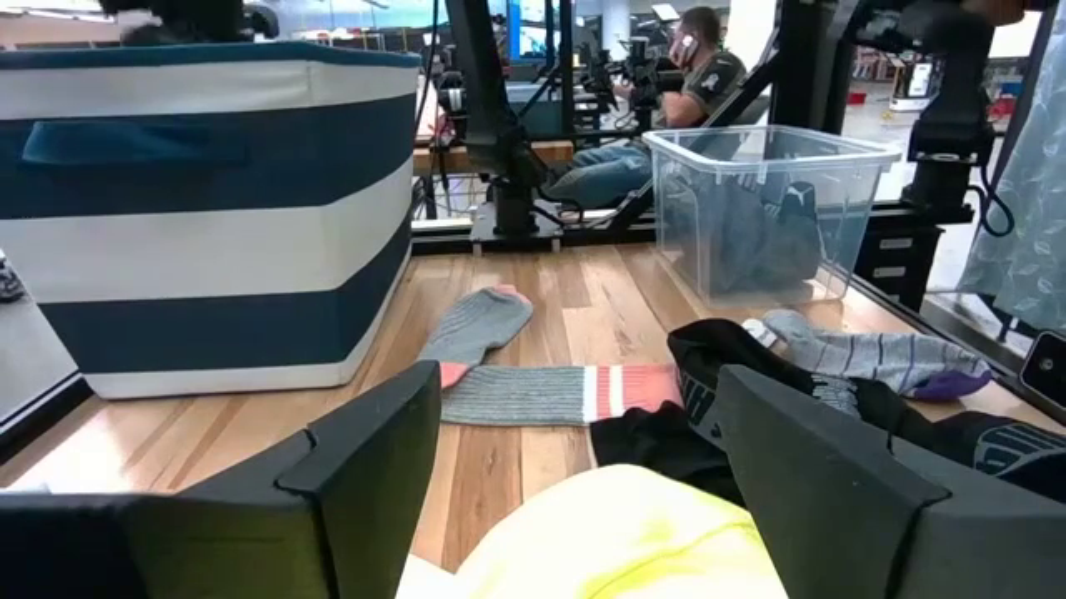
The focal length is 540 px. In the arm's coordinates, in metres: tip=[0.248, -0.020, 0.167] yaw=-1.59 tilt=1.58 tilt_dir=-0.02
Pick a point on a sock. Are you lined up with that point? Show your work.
Sock: at (926, 368)
Going straight down, the gripper lands: below the picture
Error right in the picture ≈ 0.279 m
Error up in the picture ≈ 0.267 m
Picture right, in the arm's axes = (cos(yaw), sin(yaw)) = (cos(-1.59), sin(-1.59)) = (-0.019, -1.000)
Picture up, in the arm's axes = (-sin(yaw), cos(yaw)) = (1.000, -0.019)
Move = error right * picture right + error up * picture up = 0.279 * (-0.019, -1.000) + 0.267 * (1.000, -0.019) = (0.262, -0.284) m
Target = tip + move = (0.248, -0.020) + (0.262, -0.284) = (0.510, -0.304) m
Distance to move = sqrt(0.262^2 + (-0.284)^2) = 0.386 m
Lined up (within 0.02 m)? 0.386 >= 0.02, so no
